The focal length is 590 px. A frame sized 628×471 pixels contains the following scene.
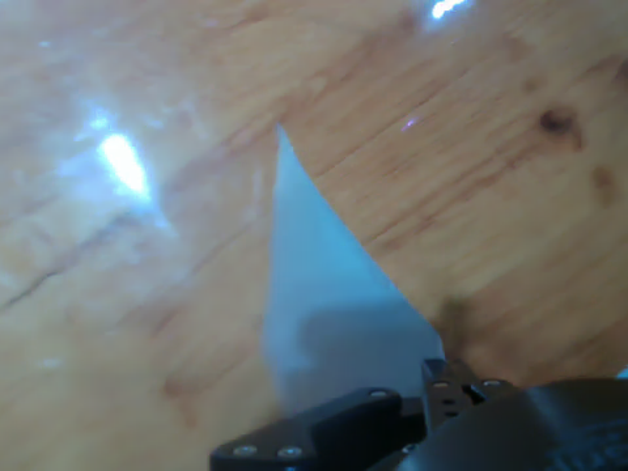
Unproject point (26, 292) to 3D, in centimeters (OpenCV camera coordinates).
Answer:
(-22.6, 4.5, 48.0)

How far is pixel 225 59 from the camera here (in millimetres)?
543

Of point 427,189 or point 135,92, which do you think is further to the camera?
point 427,189

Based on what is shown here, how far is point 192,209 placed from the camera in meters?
0.53

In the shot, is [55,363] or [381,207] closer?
[55,363]

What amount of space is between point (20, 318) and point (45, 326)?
0.062ft

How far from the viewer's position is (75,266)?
1.616ft

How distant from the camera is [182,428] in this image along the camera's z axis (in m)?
0.52

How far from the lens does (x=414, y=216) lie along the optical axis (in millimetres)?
597

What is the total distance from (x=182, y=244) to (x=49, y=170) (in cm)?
11.9

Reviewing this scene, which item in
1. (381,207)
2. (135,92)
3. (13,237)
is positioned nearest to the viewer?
(13,237)

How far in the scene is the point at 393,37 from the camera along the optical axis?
60.3 centimetres

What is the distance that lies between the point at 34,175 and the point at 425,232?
357mm

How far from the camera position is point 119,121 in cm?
50.8

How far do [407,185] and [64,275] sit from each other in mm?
326

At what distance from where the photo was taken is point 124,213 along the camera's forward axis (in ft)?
1.66

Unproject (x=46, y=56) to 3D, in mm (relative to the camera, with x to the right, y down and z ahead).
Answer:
(-215, -144, 492)
